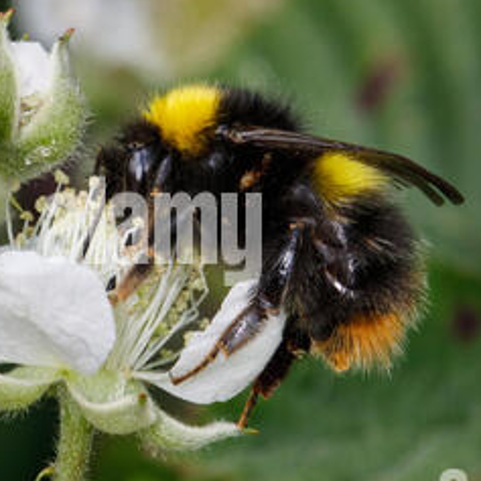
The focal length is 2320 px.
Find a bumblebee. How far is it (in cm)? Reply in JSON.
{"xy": [303, 224], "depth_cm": 11.3}
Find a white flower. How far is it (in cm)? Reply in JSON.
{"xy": [96, 333], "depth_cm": 10.3}
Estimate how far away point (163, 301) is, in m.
0.11
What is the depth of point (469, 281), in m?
0.14
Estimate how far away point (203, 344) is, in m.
0.11
